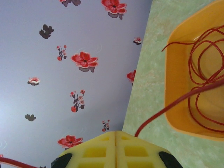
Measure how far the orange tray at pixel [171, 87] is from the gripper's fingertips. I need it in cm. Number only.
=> 27.6
